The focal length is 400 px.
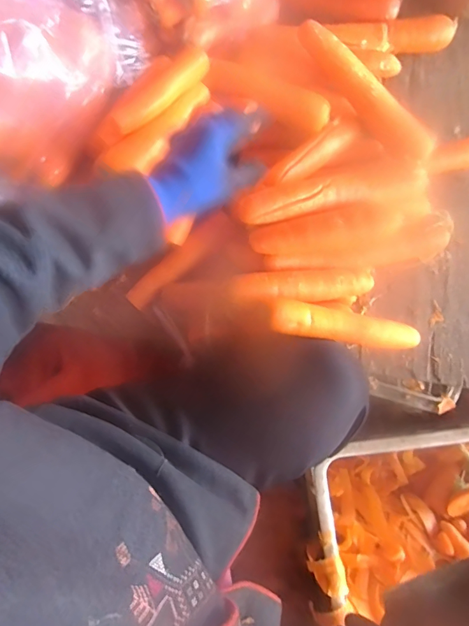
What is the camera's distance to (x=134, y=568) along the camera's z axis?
20.8cm

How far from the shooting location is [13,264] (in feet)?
1.024

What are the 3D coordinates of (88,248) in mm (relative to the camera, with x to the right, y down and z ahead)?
(-122, -54, 334)

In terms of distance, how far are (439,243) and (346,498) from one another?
37.7cm

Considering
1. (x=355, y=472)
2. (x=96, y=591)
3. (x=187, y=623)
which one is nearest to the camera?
(x=96, y=591)

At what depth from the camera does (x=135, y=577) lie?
205 millimetres

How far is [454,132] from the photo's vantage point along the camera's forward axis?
625 millimetres

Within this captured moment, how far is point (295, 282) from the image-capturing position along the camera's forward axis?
49.8 cm

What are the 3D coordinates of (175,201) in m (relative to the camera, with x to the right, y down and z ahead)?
(-0.058, -0.110, 0.392)

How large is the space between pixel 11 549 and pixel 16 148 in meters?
0.418

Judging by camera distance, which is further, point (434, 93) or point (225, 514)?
point (434, 93)

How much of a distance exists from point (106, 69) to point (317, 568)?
615 millimetres

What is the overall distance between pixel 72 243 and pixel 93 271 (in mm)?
33

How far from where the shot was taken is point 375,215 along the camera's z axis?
471 millimetres

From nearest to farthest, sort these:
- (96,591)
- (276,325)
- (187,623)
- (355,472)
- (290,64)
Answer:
1. (96,591)
2. (187,623)
3. (276,325)
4. (290,64)
5. (355,472)

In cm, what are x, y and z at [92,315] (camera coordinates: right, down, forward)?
(-20.4, 0.4, 57.0)

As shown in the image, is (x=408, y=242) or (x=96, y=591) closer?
(x=96, y=591)

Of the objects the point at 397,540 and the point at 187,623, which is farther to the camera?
the point at 397,540

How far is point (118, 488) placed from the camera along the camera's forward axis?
23.0 centimetres

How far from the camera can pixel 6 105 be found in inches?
15.09

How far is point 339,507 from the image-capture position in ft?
1.888

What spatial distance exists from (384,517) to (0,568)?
548mm

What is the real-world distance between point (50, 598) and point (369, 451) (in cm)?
44.6
